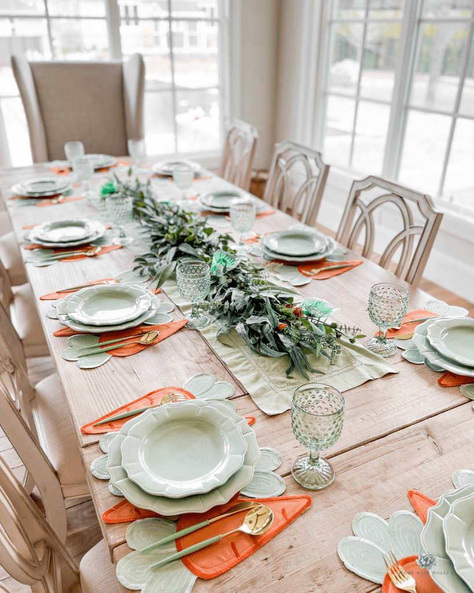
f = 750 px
Looking at this photo, is the sage green table runner or the chair seat cushion located at x=58, y=436 farther from where the picture was taken? The chair seat cushion.
Is it the spot at pixel x=327, y=348 or the gold spoon located at x=248, y=526 that's closer to the camera? The gold spoon located at x=248, y=526.
Report the depth value at the hobnail glass goblet located at x=315, y=431. 1.24 metres.
Can you tell if the spot at pixel x=254, y=408 is more than 0.7 metres away from the camera? Yep.
